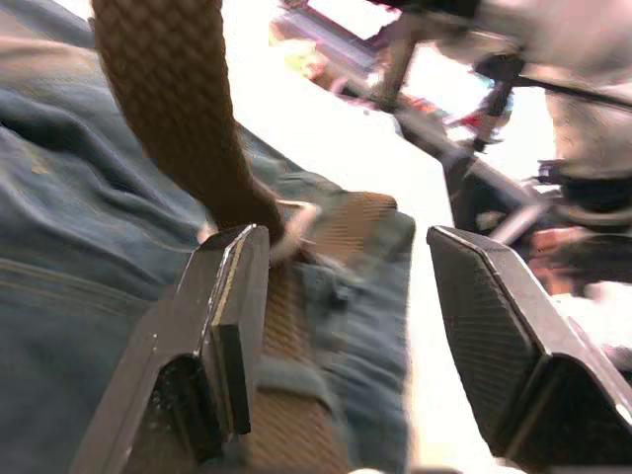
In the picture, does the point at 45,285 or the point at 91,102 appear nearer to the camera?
the point at 45,285

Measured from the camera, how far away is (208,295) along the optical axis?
0.207 feet

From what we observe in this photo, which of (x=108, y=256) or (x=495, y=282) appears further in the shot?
(x=108, y=256)

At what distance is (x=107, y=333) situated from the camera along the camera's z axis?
14.4cm

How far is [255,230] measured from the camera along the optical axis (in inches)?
3.23

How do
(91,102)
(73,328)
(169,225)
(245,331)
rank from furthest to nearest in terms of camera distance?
(91,102)
(169,225)
(73,328)
(245,331)

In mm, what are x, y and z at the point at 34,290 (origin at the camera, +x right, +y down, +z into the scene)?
(-103, 20, 141)

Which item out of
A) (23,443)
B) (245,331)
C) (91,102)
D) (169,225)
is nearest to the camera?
(245,331)

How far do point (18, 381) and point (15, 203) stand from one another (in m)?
0.068

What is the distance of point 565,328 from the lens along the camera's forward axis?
0.193 feet

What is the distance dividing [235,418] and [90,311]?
0.351 feet

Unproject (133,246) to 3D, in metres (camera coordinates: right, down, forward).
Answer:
(-0.083, 0.005, 0.178)

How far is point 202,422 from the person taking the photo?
6.1cm

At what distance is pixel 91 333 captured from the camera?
0.466 ft

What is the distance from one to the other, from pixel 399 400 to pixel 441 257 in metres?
0.127

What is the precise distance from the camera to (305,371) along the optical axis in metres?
0.140

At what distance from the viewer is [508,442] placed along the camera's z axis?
6.5 centimetres

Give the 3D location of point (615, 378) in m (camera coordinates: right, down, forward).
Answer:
(0.042, 0.020, 0.053)

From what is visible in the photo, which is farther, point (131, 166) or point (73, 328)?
point (131, 166)

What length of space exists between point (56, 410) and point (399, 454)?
135 millimetres

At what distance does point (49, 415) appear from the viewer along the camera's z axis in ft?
0.400

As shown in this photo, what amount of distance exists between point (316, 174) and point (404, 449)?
0.818 ft

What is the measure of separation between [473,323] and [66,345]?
13.6 cm
